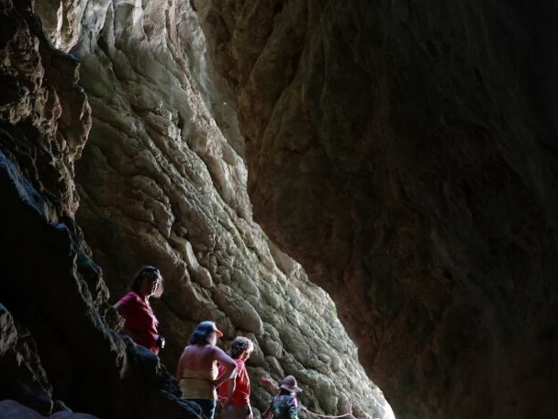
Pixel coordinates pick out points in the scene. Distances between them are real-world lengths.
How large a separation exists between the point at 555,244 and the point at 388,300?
7.32ft

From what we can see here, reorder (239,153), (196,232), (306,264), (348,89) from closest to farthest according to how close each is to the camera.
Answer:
(348,89)
(306,264)
(239,153)
(196,232)

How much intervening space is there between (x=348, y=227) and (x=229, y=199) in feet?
31.7

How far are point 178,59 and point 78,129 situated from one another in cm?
910

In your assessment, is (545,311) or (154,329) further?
(154,329)

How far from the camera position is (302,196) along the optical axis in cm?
645

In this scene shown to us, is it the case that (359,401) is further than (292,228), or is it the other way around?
(359,401)

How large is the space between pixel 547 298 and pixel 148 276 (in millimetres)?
3868

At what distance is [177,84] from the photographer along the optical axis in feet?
52.7

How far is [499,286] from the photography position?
467cm

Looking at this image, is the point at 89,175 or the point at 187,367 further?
the point at 89,175

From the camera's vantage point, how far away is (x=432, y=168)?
4965 mm

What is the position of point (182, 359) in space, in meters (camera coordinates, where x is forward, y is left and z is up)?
(6.49, 0.84, -1.30)

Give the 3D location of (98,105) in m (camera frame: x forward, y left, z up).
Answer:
(13.47, 3.22, 1.86)

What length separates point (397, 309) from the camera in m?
6.01

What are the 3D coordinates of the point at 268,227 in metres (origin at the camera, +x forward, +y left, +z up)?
(6.85, 0.10, -0.16)

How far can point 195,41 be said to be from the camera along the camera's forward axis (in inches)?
702

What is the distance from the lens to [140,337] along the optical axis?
6.84 meters

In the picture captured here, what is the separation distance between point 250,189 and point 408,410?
251 cm

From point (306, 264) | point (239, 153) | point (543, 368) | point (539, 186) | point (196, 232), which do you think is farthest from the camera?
point (196, 232)

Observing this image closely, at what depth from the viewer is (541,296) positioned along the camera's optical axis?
4298 mm

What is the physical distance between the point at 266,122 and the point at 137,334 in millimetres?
2279

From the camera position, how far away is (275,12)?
6797 mm
